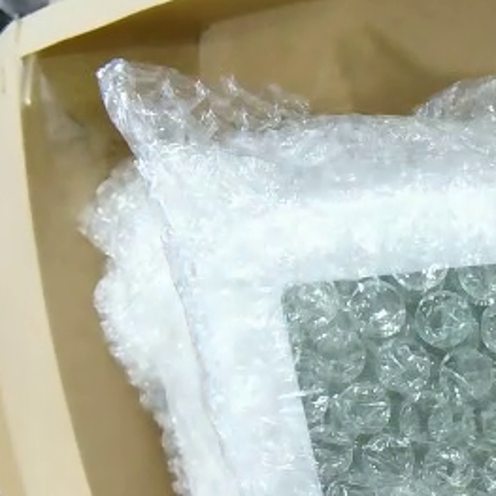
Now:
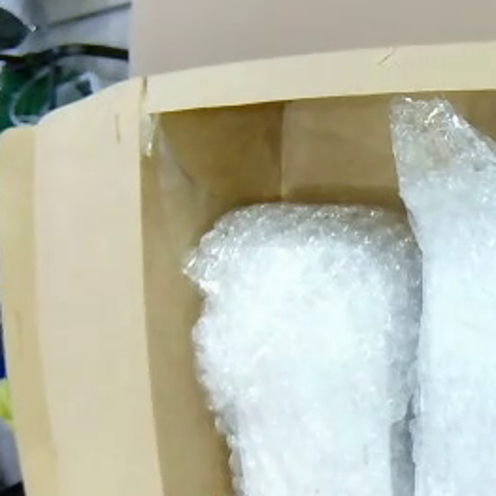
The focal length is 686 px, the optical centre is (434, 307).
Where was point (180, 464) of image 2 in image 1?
[106, 449]
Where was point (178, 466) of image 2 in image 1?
[104, 451]
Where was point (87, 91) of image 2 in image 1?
hidden
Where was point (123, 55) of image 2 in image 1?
hidden
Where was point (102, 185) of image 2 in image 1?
out of view
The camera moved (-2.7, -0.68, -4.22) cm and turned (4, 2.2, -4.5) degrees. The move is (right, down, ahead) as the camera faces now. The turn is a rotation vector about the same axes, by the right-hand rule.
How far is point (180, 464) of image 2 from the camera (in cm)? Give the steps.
Same point in image 1: (106, 449)
Lens distortion: too large to triangulate
Depth ≈ 24.9 cm
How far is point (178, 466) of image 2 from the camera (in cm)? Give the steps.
Same point in image 1: (104, 451)
Lens distortion: too large to triangulate
Depth ≈ 24.8 cm
